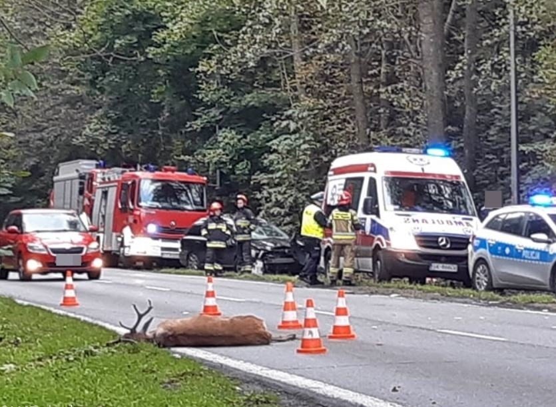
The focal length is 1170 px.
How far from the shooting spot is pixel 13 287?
23.1 meters

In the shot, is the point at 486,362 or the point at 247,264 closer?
the point at 486,362

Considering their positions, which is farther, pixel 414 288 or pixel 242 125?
pixel 242 125

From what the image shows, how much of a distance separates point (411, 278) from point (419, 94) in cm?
1128

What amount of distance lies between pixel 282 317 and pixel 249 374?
436cm

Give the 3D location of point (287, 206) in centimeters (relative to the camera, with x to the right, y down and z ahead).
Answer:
(29, 10, 3631)

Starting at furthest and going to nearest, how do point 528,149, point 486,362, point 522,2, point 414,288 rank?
point 528,149
point 522,2
point 414,288
point 486,362

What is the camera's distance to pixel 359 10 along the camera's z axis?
28.6 m

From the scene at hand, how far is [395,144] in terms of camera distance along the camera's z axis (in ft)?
113

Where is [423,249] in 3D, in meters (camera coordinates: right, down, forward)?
(2.82, 0.89, 22.64)

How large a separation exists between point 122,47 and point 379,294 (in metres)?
24.1

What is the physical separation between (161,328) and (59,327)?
2043 mm

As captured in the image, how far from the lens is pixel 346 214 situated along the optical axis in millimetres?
22703

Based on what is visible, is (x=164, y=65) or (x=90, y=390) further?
(x=164, y=65)

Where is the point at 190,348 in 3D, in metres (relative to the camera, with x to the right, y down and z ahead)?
(-0.90, 1.49, 11.98)

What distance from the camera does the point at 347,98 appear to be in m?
36.6

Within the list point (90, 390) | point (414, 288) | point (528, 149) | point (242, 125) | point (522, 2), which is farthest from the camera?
point (242, 125)

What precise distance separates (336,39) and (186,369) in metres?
21.8

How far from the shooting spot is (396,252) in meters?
22.6

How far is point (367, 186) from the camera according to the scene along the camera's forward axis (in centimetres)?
2361

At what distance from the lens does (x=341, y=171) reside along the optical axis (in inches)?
990

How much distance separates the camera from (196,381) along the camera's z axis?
31.0 ft

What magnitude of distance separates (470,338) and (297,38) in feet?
73.7
